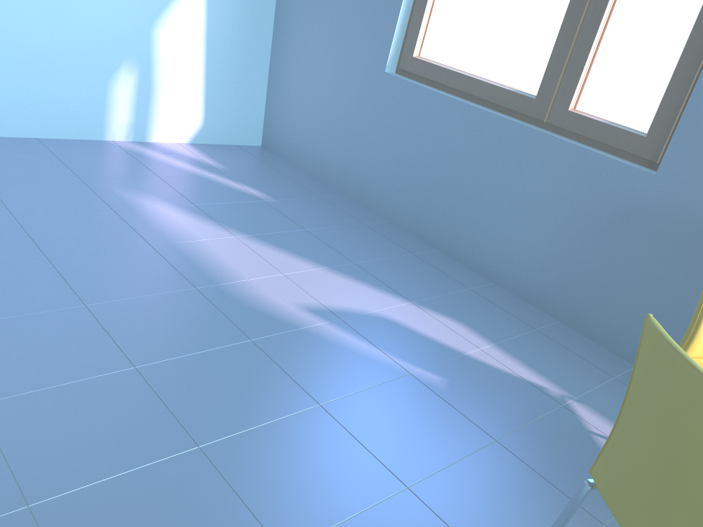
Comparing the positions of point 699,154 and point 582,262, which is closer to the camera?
point 699,154

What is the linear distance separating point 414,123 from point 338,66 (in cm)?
65

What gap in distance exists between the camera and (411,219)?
3275 mm

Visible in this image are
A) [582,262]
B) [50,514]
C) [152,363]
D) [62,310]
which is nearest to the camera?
[50,514]

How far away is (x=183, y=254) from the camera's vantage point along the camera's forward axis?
2464mm

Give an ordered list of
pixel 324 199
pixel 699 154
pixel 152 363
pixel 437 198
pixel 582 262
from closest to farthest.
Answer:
pixel 152 363, pixel 699 154, pixel 582 262, pixel 437 198, pixel 324 199

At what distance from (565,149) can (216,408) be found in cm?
177

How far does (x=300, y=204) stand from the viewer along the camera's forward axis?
3293mm

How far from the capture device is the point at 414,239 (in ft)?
10.6

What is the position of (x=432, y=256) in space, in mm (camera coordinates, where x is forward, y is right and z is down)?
(3075, 388, -35)

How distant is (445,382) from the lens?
2.08 m

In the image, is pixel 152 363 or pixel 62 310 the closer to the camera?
pixel 152 363

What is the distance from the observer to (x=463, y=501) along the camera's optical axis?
1.60 meters

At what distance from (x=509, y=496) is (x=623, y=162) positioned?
143cm

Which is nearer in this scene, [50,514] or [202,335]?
[50,514]

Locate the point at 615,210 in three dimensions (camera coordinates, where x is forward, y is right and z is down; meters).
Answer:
(2.50, 1.03, -0.21)

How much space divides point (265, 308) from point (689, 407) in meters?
1.49

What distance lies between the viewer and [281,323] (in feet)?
7.13

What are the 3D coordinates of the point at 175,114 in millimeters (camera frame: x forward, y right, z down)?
(3667, -1012, -858)

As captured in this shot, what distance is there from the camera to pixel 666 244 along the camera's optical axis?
238 cm

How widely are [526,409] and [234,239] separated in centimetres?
136

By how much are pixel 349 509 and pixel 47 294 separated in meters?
1.17

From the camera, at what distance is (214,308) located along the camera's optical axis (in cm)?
215
